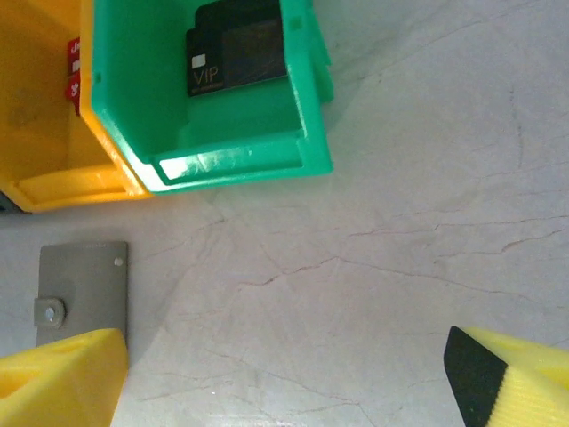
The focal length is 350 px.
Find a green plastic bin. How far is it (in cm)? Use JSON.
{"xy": [210, 151], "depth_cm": 19.8}
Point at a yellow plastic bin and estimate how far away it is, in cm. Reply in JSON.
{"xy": [56, 165], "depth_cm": 28.6}
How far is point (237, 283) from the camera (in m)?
0.237
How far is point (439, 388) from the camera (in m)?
0.190
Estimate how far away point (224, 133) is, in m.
0.246
